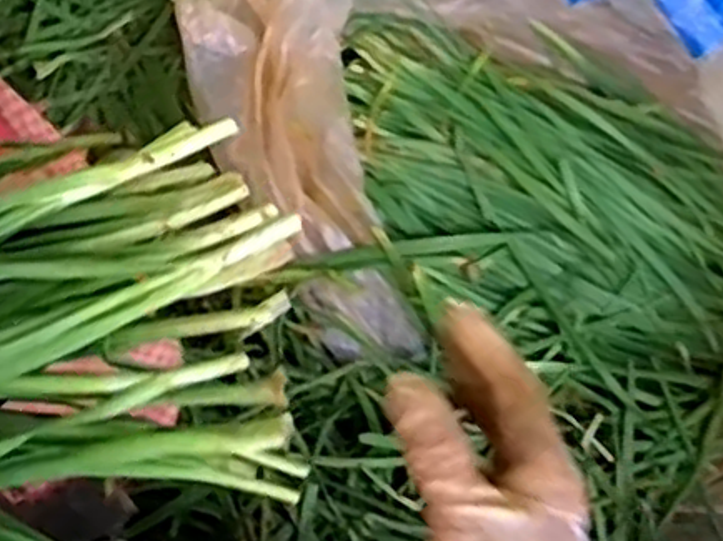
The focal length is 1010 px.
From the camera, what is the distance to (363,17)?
0.800 meters

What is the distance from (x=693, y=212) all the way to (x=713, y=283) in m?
0.057

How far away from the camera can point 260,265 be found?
35.0 centimetres

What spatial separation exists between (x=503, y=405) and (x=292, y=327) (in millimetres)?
373

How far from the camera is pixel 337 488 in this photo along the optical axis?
695 millimetres

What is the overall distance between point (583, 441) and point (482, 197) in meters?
0.192

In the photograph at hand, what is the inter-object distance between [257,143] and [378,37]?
14.0 cm

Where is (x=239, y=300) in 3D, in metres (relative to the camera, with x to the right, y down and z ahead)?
(-0.092, 0.023, 0.741)

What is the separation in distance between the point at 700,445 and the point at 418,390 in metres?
0.456

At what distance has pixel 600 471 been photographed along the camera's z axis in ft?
2.453

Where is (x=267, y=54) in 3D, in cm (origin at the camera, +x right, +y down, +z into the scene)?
(-7.0, -15.7, 74.0)

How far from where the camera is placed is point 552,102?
831mm

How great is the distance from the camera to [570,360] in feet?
2.481

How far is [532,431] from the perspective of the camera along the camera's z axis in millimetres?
372

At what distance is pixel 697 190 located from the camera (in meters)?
0.820

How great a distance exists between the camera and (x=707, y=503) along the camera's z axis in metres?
0.770

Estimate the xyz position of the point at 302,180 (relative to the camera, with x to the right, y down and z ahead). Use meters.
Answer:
(-0.045, -0.066, 0.747)
